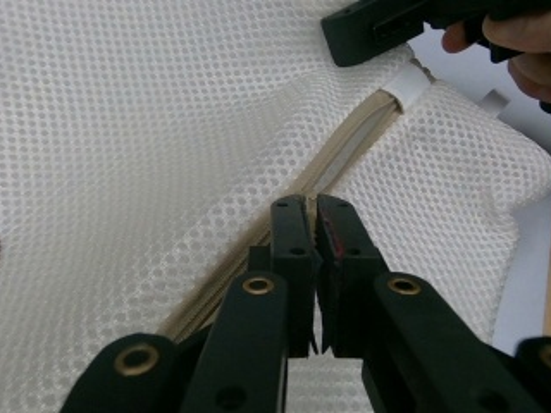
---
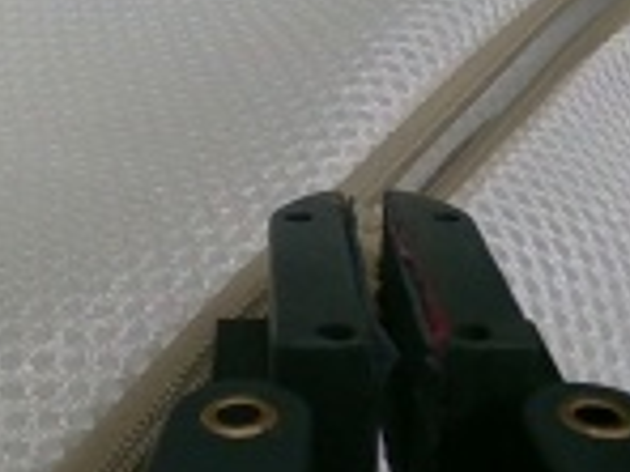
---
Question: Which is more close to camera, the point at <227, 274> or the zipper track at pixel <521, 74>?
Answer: point at <227, 274>

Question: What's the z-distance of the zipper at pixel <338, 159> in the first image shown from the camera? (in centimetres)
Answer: 14.6

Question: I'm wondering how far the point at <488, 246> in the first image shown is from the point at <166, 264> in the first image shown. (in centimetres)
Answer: 12.0

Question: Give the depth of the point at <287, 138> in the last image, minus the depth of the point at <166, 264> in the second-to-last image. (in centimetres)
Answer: 4.2

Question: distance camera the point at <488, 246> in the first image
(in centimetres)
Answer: 14.4

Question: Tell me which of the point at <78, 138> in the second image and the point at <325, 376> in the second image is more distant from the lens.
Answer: point at <78, 138> in the second image

